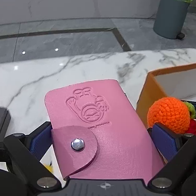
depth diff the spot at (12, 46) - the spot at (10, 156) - 1.12 meters.
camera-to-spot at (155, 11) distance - 1.64 meters.
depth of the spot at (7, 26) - 1.38 meters.
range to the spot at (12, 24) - 1.41 meters.
